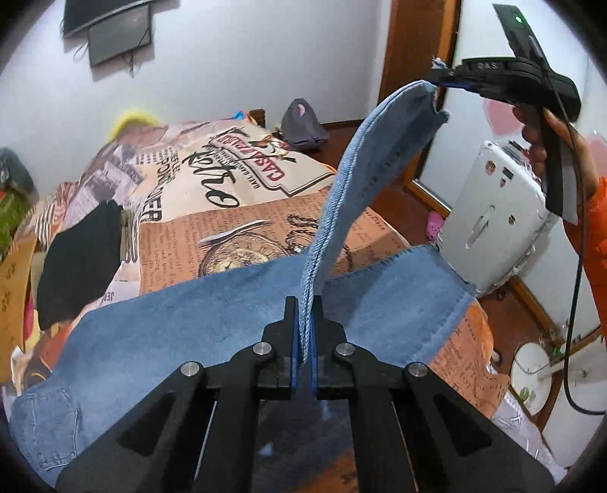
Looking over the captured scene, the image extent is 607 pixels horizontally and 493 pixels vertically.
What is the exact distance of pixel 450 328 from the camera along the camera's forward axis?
244 millimetres

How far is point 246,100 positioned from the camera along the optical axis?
1.372 meters

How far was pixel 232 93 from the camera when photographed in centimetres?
127.9

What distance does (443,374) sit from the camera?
19.7 centimetres

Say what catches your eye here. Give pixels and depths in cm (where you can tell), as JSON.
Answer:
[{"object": "black folded cloth", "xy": [80, 262]}, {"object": "printed bedcover", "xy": [243, 182], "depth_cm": 42.3}]

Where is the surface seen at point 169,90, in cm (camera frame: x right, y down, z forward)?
(-83.7, -94.8, 101.5)

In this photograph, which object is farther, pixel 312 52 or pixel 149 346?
pixel 312 52

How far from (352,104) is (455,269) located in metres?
1.754

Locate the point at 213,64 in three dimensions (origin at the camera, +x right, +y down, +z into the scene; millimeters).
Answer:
(-574, -1134, 1054)

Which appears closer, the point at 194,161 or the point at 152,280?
the point at 152,280

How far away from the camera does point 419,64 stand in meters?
1.291

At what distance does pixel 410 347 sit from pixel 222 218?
33.1cm

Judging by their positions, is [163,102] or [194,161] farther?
[163,102]

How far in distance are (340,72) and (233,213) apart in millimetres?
1853

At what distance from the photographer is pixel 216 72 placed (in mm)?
1104

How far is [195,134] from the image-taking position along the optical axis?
57.9cm

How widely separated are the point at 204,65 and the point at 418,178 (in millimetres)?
1511

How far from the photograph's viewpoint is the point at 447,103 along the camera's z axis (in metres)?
0.864
